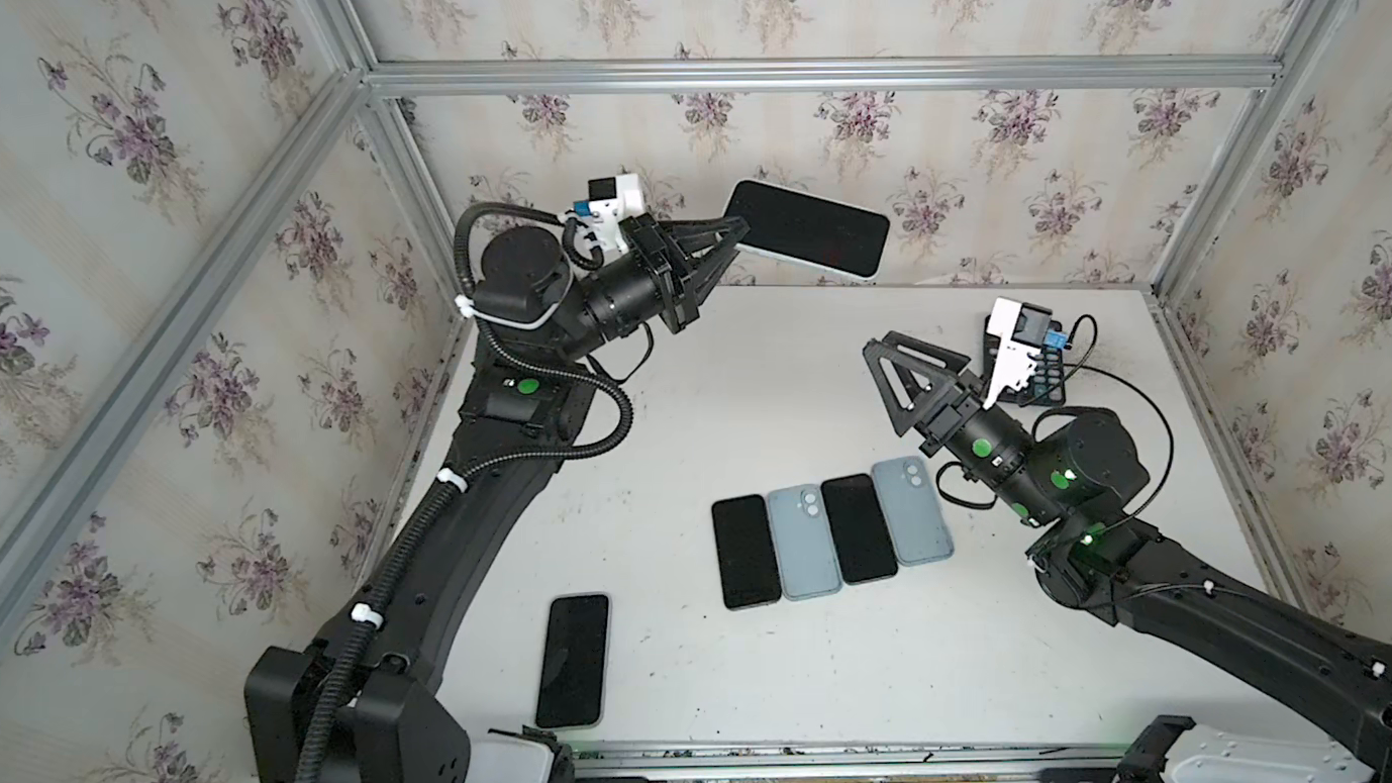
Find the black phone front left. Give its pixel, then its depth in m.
(571, 693), 0.807 m
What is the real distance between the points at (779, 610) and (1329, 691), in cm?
56.7
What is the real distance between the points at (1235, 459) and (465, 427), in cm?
105.7
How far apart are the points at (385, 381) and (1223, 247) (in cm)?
126.0
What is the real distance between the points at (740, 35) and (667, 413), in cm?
53.3
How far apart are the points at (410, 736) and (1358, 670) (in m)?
0.553
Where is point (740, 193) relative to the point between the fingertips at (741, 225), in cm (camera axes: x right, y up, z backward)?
-0.3, 3.3, -2.1
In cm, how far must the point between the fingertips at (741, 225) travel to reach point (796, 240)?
5.1
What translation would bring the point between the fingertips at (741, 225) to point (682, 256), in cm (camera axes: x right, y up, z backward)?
-4.6, -3.3, 4.2
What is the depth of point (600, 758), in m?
0.803
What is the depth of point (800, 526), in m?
0.952
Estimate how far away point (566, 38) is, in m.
0.997
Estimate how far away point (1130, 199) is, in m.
1.173
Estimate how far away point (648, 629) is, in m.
0.864
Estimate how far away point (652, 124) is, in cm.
108.4
